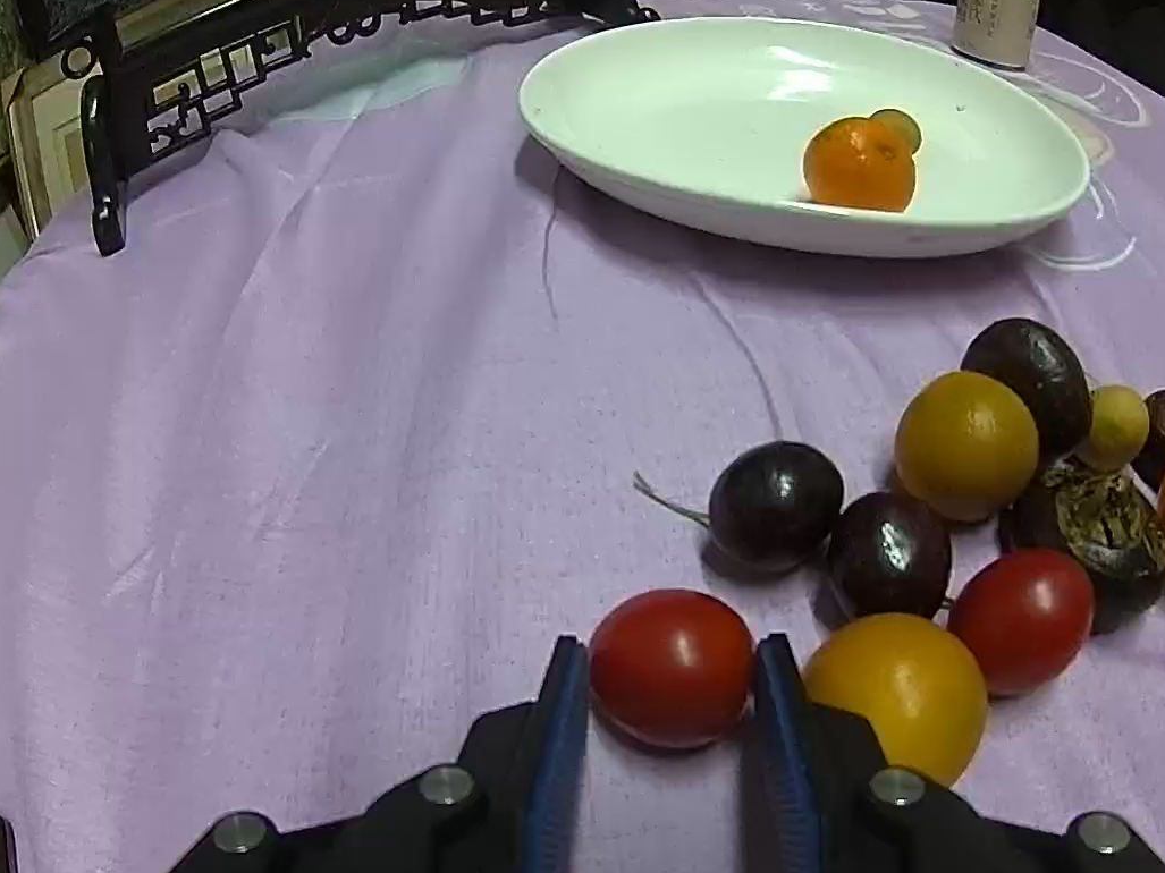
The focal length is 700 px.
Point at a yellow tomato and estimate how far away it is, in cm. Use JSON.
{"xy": [901, 695], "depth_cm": 10.7}
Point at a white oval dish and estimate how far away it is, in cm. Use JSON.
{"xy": [668, 100], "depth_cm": 31.8}
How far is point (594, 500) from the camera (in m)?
0.169
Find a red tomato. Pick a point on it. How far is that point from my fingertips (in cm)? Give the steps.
Where the fingertips would meet: at (665, 660), depth ~ 13.1 cm
Red tomato: at (674, 684), depth ~ 11.7 cm
Ahead = object depth - fingertip depth = 11.7 - 13.1 = -1.4 cm
Right of the fingertips ~ 0.1 cm
Down from the fingertips ~ 0.1 cm
Total distance = sqrt(ahead**2 + right**2 + down**2) = sqrt((-1.4)**2 + 0.1**2 + 0.1**2) = 1.4 cm
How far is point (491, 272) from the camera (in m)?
0.229
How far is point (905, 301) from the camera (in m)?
0.220
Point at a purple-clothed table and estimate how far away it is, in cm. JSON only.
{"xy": [237, 440], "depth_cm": 18.3}
